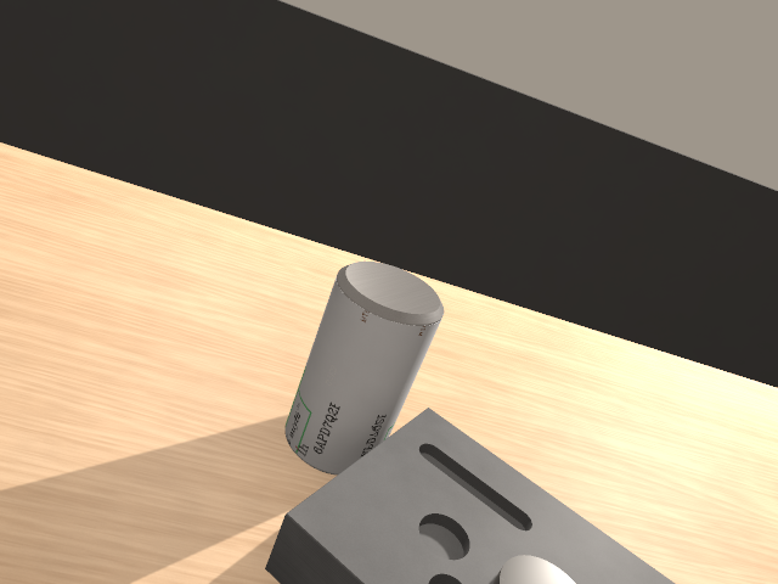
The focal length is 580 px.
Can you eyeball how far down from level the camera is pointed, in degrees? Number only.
25
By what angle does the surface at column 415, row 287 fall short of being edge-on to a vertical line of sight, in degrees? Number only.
90
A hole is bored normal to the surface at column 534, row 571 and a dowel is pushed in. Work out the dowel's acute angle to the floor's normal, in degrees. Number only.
0
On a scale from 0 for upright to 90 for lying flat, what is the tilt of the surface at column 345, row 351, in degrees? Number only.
0
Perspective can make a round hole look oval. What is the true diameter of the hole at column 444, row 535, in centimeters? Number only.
3
